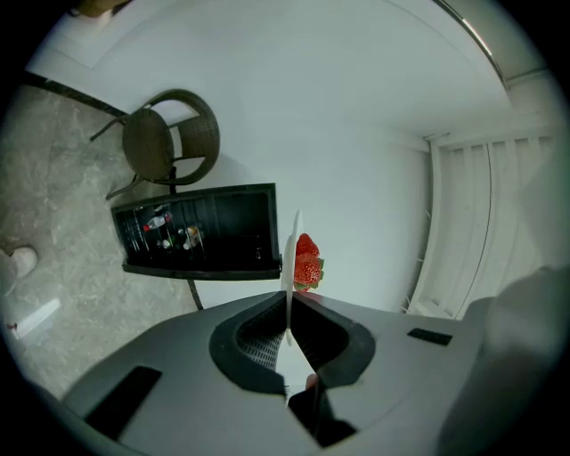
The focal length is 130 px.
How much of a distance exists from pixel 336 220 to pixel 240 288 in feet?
3.587

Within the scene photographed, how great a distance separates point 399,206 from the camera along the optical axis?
1108 mm

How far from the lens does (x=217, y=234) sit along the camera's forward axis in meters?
0.820

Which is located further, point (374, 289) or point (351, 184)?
point (374, 289)

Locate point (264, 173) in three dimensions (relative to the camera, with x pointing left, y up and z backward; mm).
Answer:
(170, 433, -1012)

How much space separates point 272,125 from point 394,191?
125.8cm

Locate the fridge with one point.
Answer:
(200,232)

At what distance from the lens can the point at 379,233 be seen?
45.95 inches

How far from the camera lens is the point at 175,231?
771 mm

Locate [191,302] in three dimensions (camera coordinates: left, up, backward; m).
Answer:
(1.061, -0.848, -1.225)

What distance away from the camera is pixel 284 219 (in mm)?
1116

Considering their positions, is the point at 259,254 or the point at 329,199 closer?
the point at 259,254

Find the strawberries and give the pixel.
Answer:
[307,261]

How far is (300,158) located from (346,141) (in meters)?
0.437

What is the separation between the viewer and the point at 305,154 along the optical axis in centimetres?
98.2

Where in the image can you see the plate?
(291, 254)

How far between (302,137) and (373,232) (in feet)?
3.516

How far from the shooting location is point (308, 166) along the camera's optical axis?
1.008m

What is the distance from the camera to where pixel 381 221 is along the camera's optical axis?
1.139 metres

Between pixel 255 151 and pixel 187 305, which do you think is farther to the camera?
pixel 187 305
